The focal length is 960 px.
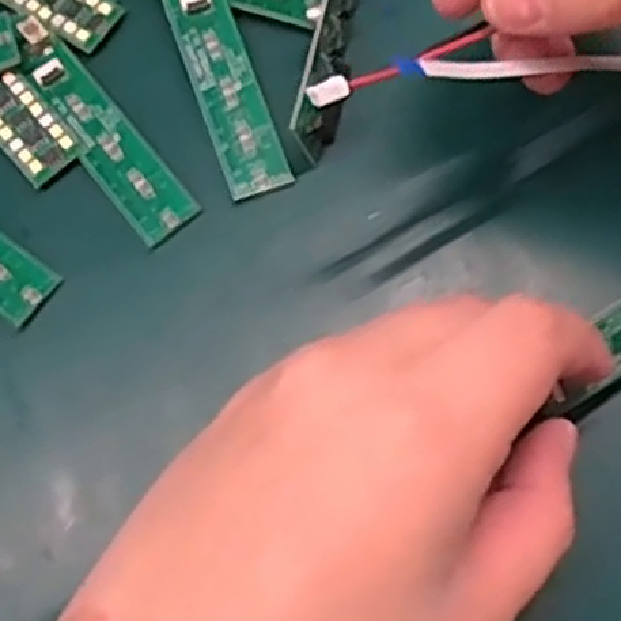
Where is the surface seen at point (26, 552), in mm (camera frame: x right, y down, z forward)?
(-71, 60, 242)

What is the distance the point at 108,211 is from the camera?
0.862 ft

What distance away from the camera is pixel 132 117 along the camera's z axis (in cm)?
26.9

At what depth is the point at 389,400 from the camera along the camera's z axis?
0.543 feet

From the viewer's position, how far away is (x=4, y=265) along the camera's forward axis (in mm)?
258

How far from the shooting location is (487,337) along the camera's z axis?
17.7 cm

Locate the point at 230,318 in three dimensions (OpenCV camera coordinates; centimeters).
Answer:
(-2.1, 0.2, 25.6)

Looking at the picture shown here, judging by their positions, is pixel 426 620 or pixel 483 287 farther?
pixel 483 287

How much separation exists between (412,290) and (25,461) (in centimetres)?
11.0

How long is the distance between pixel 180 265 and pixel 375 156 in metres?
0.063

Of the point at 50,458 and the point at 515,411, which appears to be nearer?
the point at 515,411

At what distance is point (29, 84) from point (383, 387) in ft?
0.517

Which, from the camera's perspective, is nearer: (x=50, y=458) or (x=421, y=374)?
(x=421, y=374)

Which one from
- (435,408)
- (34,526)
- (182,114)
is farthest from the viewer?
(182,114)

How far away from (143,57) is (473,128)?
0.097 m

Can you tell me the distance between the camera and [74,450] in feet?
0.814

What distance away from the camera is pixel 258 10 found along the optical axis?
27.6 centimetres

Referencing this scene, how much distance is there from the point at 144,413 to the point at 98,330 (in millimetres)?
25

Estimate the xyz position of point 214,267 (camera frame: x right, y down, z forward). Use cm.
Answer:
(-2.6, -1.2, 25.8)

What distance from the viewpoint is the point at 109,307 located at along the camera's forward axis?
0.255 metres

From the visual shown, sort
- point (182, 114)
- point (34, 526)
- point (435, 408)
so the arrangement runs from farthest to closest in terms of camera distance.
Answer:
point (182, 114)
point (34, 526)
point (435, 408)

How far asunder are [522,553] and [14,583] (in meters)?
0.125

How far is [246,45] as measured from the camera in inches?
10.76
